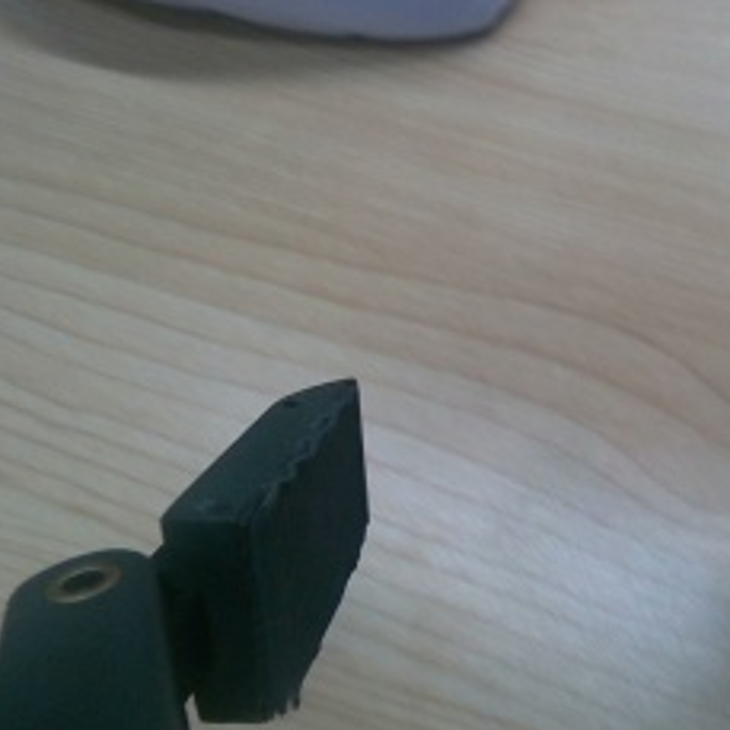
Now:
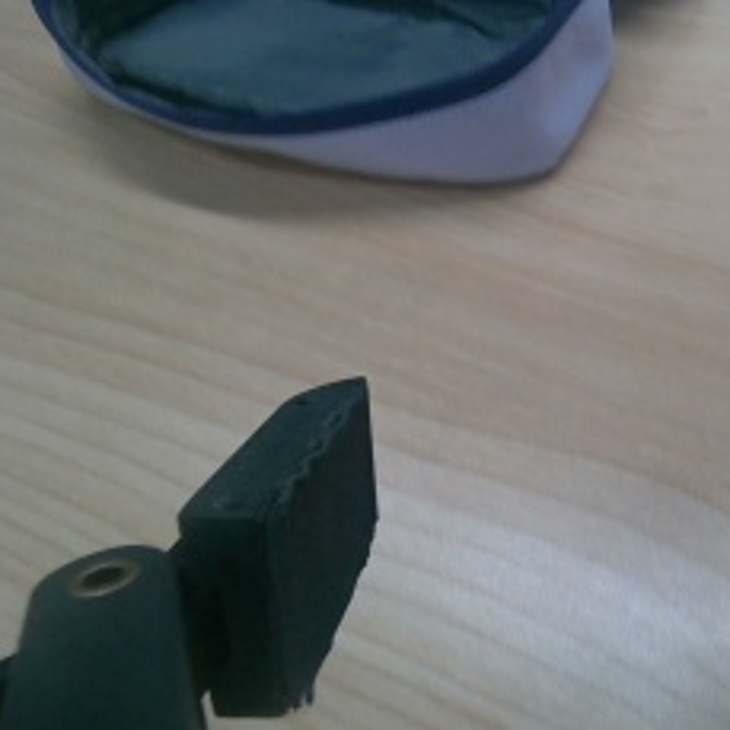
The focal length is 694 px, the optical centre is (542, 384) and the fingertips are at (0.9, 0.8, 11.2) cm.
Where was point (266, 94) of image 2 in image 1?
out of view
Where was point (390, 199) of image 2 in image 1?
[315, 59]
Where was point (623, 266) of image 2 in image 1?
[562, 121]
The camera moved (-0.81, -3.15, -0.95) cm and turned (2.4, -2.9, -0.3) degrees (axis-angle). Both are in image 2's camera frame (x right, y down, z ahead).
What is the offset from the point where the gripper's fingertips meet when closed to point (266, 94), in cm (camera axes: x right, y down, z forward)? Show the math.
In image 1: out of view, so can't triangulate
Depth ≈ 26.2 cm
Right of the camera ≈ -10.5 cm
Down from the camera ≈ -11.1 cm
From the fingertips = (right, down, depth) - fingertips = (-10.5, -11.1, 26.2) - (0.9, 0.8, 11.2) = (-11.4, -11.9, 15.0) cm
Would the fingertips close on that exact spot? no
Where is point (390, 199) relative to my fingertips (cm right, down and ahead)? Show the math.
In image 1: (315, 59)
Lens distortion: small
Without the rotation = (315, 59) rotated by (-2.4, 2.9, 0.3) degrees = (359, 97)
Parallax in y = 97 - 199 = -102 px
Pixels from centre = 97 - 384 = -287 px
Depth = (focal length · move down - pixels from centre · move ahead) / parallax = (694 · (-3.15) - (-287) · (-0.95)) / (-102) = (-2186.1 - 272.65) / (-102) = -2458.75 / (-102) = 24.1 cm
Right of the camera = (x - centre x) · depth / focal length = (390 - 542) · 24.1 / 694 = -5.3 cm
Down from the camera = (y - centre y) · depth / focal length = (199 - 384) · 24.1 / 694 = -6.4 cm
From the fingertips = (right, down, depth) - fingertips = (-5.3, -6.4, 24.1) - (0.9, 0.8, 11.2) = (-6.2, -7.2, 12.9) cm
Would the fingertips close on that exact spot? no
